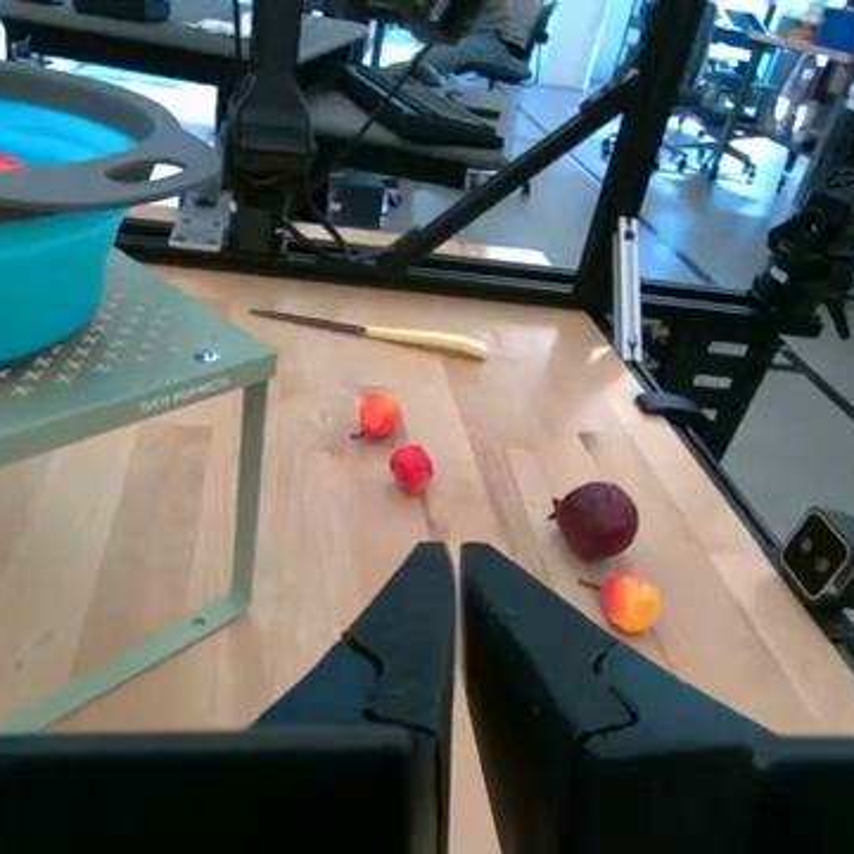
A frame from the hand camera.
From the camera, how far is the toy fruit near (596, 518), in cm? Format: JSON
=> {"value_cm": 46.3}
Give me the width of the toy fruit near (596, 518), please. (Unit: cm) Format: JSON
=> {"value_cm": 4.6}
